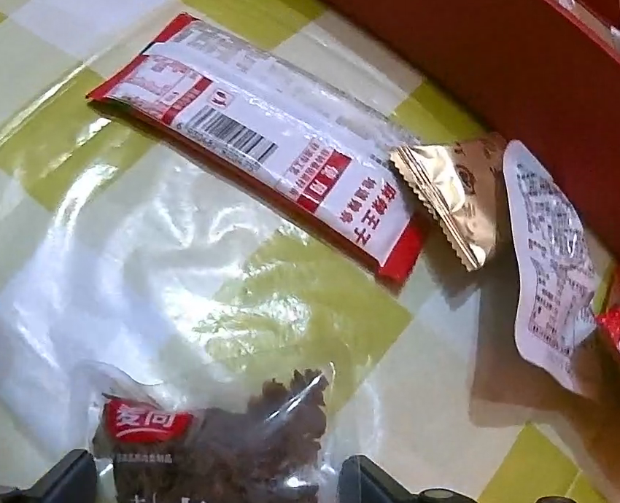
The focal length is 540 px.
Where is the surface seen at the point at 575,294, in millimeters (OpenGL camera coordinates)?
(92, -11, -172)

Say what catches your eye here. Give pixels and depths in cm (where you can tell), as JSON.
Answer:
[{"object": "clear dried-beef packet", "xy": [219, 472]}, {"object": "red rectangular box", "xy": [467, 49], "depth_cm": 20.2}]

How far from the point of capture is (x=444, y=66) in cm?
21.6

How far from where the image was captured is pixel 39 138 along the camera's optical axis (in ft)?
0.594

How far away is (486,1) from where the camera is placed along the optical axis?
18.0 cm

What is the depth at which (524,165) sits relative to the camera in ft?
0.619

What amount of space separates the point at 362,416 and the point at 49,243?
0.376 feet

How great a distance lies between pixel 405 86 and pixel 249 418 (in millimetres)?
154

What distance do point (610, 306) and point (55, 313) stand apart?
0.192 metres

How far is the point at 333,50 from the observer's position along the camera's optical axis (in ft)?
0.740

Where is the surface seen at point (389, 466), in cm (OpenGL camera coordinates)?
(2.5, -6.3, -15.4)

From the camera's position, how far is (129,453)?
0.123 meters

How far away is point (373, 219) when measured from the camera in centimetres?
18.1

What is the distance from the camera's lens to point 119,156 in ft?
0.599

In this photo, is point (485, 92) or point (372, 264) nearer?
point (372, 264)

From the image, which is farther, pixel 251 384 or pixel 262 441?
pixel 251 384

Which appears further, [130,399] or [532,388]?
[532,388]

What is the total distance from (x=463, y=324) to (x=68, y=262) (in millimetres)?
133
